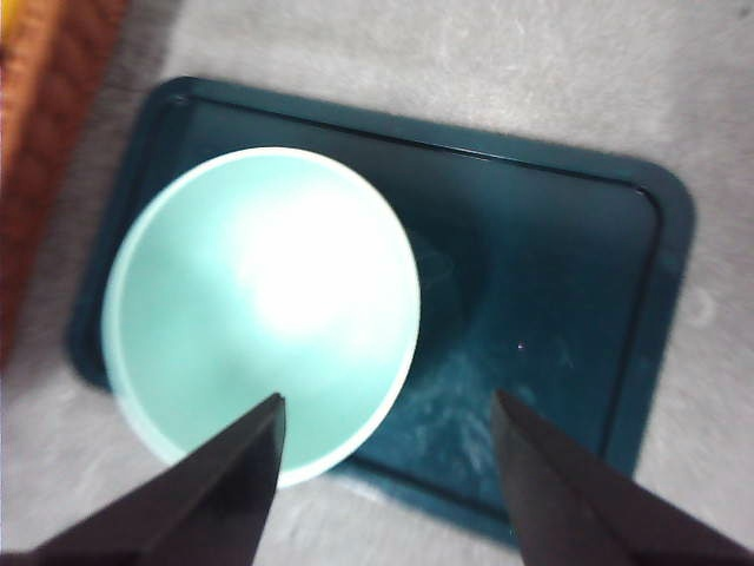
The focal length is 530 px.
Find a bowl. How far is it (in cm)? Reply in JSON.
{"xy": [260, 307], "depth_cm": 24.7}
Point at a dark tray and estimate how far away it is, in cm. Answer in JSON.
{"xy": [554, 296], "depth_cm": 22.0}
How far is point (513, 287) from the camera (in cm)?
22.4
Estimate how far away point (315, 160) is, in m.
0.20
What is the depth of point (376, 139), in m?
0.25
